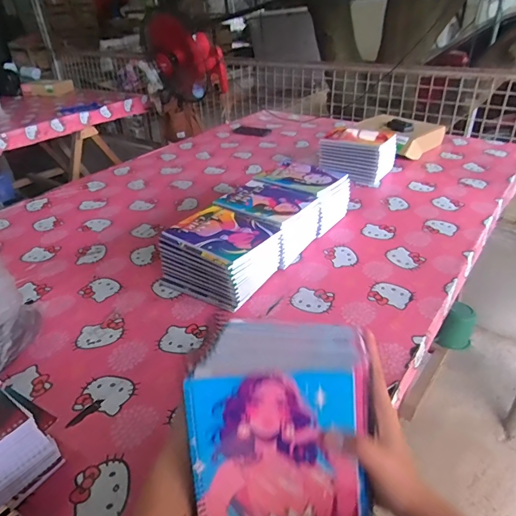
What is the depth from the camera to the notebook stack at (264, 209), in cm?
92.5
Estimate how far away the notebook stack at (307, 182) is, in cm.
102.7
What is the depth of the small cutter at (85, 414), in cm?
58.3
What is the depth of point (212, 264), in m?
0.760
